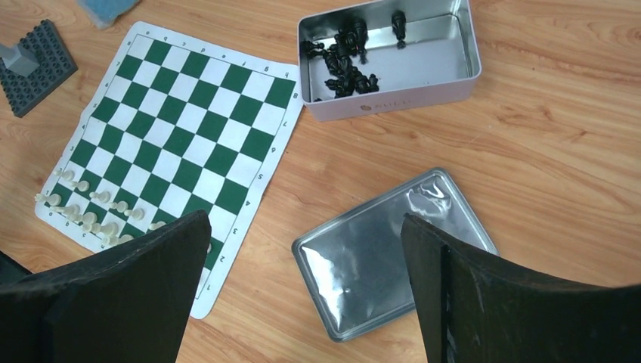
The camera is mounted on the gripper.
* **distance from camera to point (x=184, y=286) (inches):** 4.7
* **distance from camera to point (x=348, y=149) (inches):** 15.3
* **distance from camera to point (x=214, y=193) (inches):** 16.4
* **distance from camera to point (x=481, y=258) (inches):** 3.5
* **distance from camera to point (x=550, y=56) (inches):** 14.1
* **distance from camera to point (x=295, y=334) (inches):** 14.1
